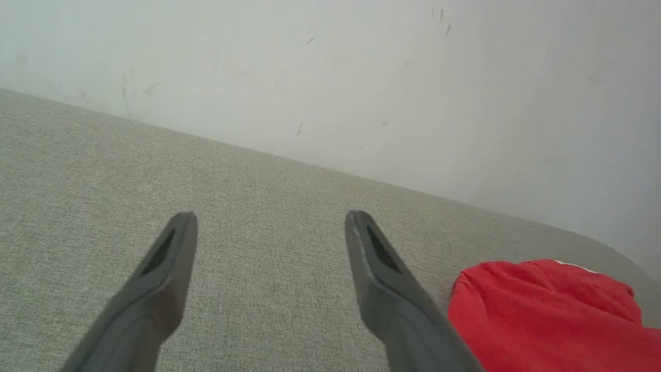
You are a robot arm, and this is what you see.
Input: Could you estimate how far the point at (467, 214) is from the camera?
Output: The camera is 489 millimeters from the point at (467, 214).
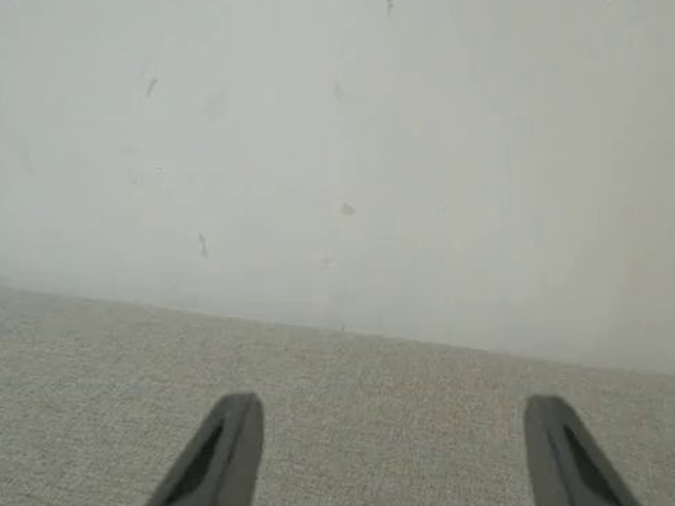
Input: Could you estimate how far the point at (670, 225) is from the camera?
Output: The camera is 494 millimeters from the point at (670, 225).
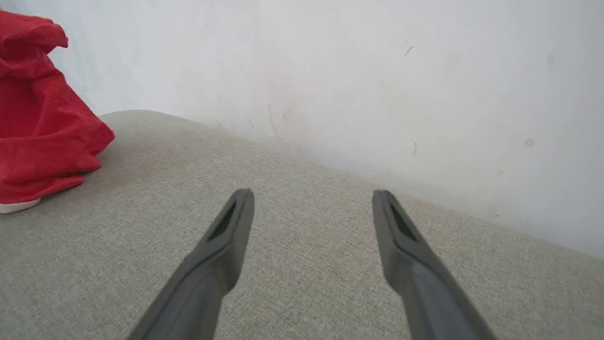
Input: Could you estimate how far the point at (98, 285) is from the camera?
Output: The camera is 213 millimeters from the point at (98, 285).
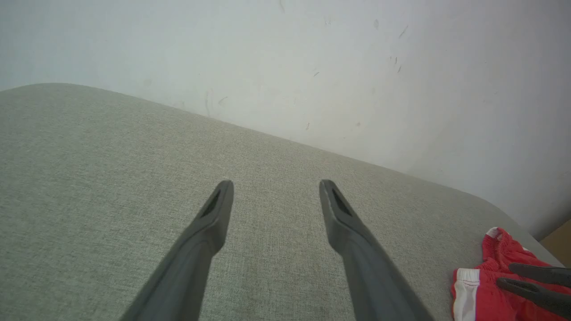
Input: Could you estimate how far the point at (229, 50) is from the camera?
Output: The camera is 479 millimeters from the point at (229, 50).
